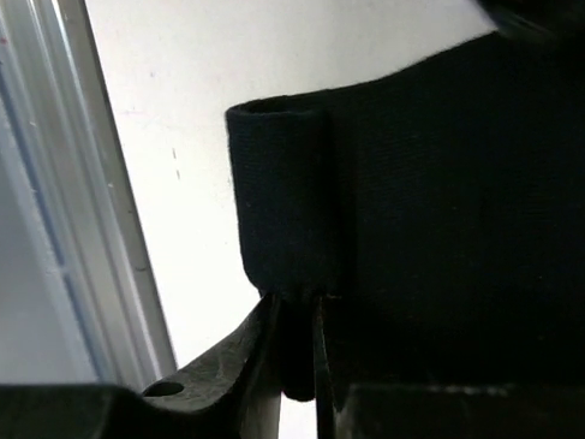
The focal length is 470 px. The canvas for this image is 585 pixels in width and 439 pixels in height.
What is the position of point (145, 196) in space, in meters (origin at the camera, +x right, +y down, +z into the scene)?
(-0.062, -0.010, 0.205)

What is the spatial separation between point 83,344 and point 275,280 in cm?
20.6

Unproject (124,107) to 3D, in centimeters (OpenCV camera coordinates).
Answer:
(-6.7, -4.4, 19.3)

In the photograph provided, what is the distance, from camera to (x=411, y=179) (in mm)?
117

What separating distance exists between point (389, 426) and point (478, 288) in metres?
0.093

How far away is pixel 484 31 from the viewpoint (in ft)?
0.342

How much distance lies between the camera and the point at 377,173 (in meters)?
0.122

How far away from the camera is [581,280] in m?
0.101

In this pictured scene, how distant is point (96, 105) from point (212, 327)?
0.107 metres

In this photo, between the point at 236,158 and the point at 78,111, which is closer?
the point at 236,158

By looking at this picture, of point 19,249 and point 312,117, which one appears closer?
point 312,117

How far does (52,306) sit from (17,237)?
0.047 meters

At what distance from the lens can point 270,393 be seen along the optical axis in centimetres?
10.8

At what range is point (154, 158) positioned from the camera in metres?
0.192

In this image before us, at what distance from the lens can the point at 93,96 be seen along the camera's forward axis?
0.204 metres

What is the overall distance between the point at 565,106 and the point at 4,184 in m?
0.291

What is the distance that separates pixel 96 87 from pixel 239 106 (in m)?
0.090

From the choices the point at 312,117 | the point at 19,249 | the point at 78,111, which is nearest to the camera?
the point at 312,117

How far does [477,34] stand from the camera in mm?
105

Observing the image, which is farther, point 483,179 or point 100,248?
point 100,248

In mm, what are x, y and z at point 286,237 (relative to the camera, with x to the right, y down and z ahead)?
(-2, 5, 131)

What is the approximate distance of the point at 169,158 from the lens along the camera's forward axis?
186 millimetres

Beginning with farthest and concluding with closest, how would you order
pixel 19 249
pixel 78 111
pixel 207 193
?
pixel 19 249 → pixel 78 111 → pixel 207 193
